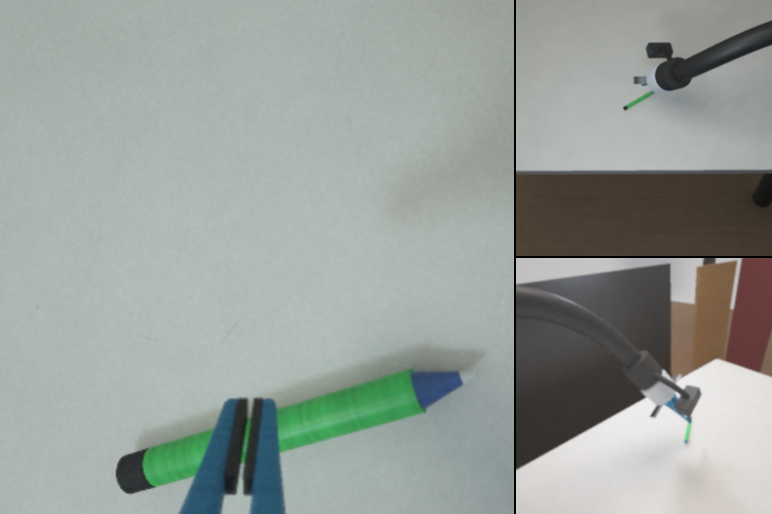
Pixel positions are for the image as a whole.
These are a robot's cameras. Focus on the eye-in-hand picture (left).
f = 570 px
the spot at (333, 269) observed depth: 16.3 cm
the marker at (302, 423) camera distance: 15.0 cm
3D dist the marker at (302, 423) to the spot at (333, 269): 4.3 cm
measured depth of the spot at (352, 107): 16.7 cm
